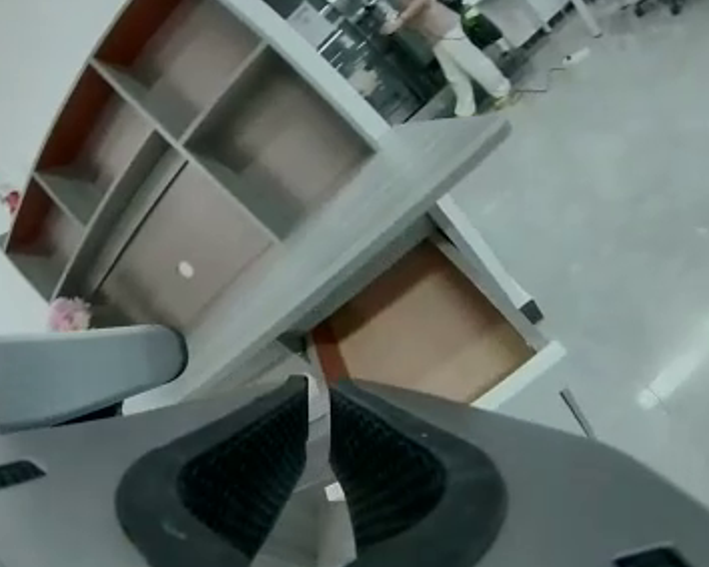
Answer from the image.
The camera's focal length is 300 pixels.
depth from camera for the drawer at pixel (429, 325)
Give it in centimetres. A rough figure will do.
It's 33 centimetres away.

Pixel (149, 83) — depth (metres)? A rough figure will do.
Somewhere near 0.48 metres.

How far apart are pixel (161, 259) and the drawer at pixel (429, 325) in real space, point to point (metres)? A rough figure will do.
It's about 0.70 metres.

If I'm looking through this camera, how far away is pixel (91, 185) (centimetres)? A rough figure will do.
Looks like 56 centimetres.

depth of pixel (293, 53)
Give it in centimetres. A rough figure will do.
Looks like 48 centimetres.

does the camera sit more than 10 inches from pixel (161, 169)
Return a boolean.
true

